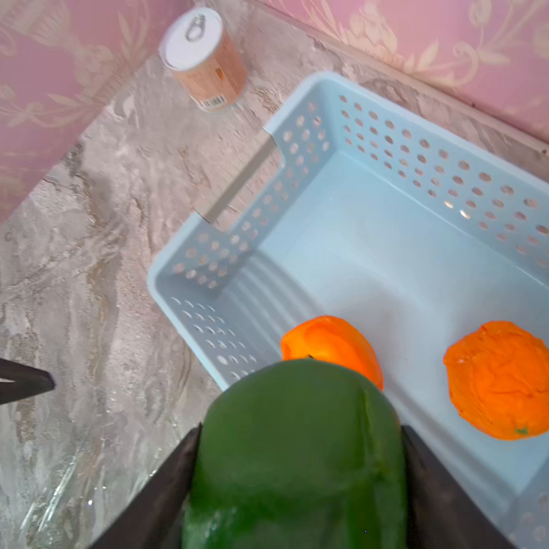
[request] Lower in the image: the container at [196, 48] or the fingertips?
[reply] the fingertips
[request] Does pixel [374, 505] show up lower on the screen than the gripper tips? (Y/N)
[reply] Y
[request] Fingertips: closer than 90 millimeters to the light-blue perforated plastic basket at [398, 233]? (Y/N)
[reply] N
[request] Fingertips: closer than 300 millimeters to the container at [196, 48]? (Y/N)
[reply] N
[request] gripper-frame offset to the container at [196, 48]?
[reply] left 109 millimeters, then up 138 millimeters, then forward 332 millimeters
